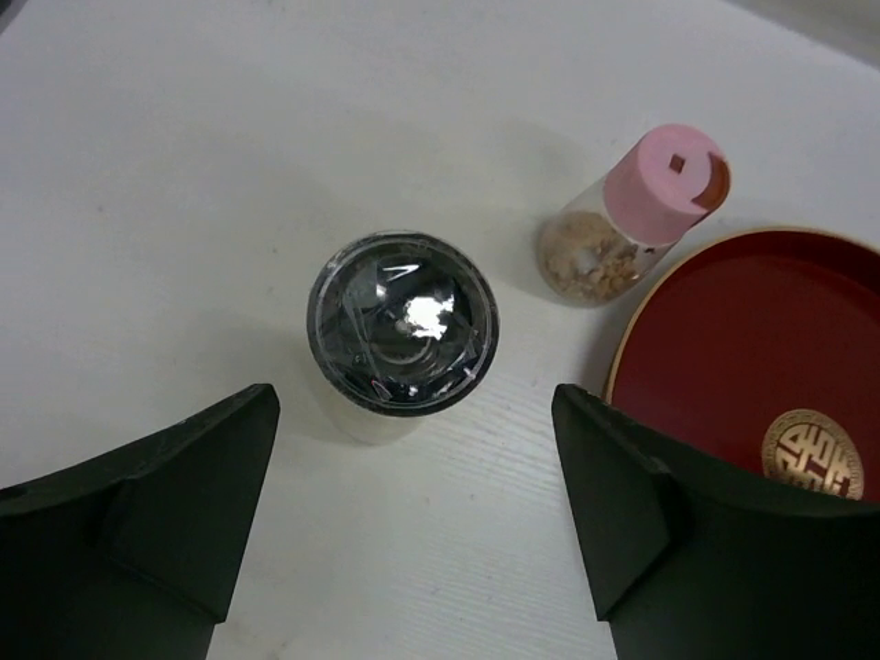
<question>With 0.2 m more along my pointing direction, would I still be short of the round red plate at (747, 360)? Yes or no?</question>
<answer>no</answer>
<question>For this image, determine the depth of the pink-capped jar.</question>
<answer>Somewhere near 0.261 m.</answer>
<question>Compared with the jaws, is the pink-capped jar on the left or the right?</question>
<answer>For the pink-capped jar, it's right.</answer>
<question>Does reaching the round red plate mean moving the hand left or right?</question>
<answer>Pretty sure it's right.</answer>
